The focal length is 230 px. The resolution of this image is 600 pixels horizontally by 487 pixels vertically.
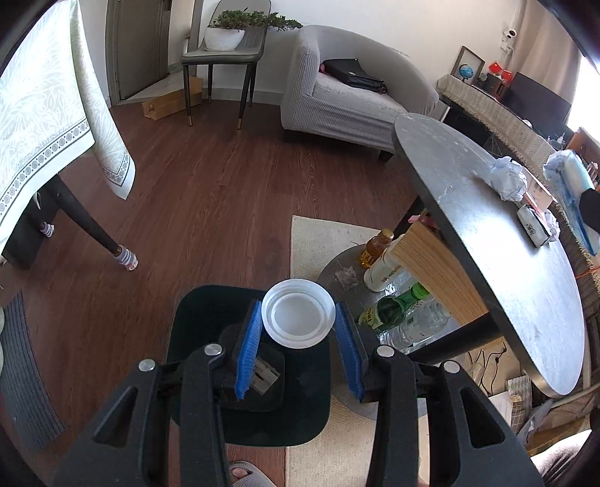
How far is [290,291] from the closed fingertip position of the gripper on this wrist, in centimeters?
1.1

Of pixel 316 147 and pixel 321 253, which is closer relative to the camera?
pixel 321 253

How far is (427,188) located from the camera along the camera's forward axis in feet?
0.481

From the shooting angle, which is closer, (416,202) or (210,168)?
(416,202)

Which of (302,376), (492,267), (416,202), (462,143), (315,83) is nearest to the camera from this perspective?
(492,267)

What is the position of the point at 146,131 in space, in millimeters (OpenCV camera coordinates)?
(-883, -685, 1004)

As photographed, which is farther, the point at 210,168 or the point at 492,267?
the point at 210,168

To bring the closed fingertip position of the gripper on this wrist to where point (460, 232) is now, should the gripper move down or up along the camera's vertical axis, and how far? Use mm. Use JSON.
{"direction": "up", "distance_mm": 45}

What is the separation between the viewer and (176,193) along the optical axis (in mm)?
772

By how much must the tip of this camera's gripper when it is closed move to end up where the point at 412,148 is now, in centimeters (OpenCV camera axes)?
(11.0, -13.0, 5.5)

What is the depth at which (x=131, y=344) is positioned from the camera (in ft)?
1.484

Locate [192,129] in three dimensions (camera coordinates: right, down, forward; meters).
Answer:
(-0.585, -0.659, 1.056)

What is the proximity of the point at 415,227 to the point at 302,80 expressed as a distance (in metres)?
0.837

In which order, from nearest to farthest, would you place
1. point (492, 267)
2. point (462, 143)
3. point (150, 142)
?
1. point (492, 267)
2. point (462, 143)
3. point (150, 142)

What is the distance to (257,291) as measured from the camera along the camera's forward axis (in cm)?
32.6

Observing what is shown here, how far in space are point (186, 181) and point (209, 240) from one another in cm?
31.8

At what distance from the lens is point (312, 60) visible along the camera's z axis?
686mm

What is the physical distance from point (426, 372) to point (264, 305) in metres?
0.087

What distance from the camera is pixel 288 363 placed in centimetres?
48.9

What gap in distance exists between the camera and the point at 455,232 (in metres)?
0.125

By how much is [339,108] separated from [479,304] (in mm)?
942

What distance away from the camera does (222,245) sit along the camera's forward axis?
687 millimetres

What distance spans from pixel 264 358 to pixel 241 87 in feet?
5.380

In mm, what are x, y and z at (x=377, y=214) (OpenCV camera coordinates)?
(336, -143, 925)

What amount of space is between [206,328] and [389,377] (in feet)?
1.377

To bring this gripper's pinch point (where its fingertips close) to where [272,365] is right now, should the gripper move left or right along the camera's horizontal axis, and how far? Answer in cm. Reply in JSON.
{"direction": "left", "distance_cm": 6.2}

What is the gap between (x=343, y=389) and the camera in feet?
1.313
